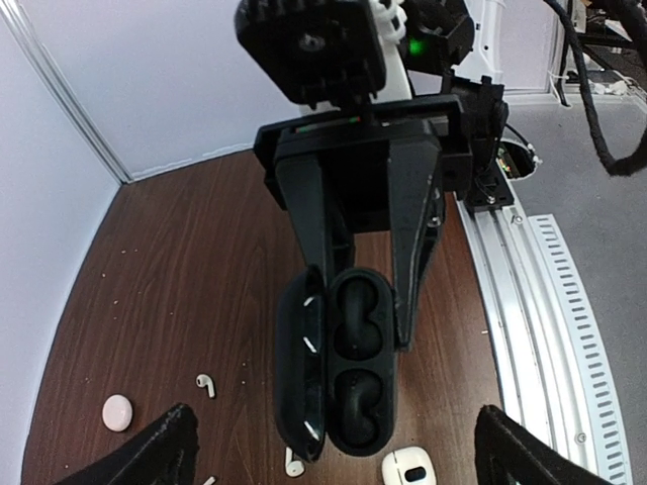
Could you work out the distance between the metal rail at x=545, y=334 and point x=141, y=439? A rough figure will do.
They're about 37 cm apart.
How far from the camera would you say the black charging case at x=345, y=370 is? A rough figure will do.
I'd estimate 11 cm.
Please report the distance between the lens and the metal rail at x=545, y=334. A rough figure will do.
Looks like 31 cm.
Determine the additional camera distance of point x=432, y=381 over point x=310, y=316. A rough figure will do.
It's 21 cm farther away.
How far back from the lens is point x=422, y=58? A rough figure will do.
Around 21 cm.
How far away from the viewer does point x=109, y=378 sit? A rough figure will do.
About 40 cm.
Compute the depth of point x=141, y=439 in camera coordinates. A rough figure will do.
Close to 7 cm.
depth of point x=605, y=318
A rough figure will do.
29 cm or so.
